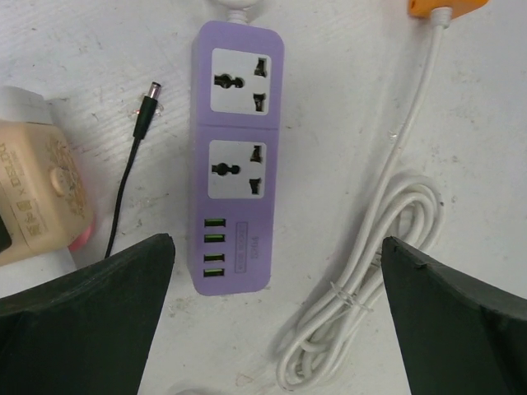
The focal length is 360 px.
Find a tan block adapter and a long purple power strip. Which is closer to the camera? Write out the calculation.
Tan block adapter: at (20, 185), depth ≈ 14.4 cm
Long purple power strip: at (235, 156), depth ≈ 20.7 cm
Depths: 14.4 < 20.7
Closer: tan block adapter
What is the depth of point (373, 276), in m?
0.261
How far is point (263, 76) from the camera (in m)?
0.203
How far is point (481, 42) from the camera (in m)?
0.284
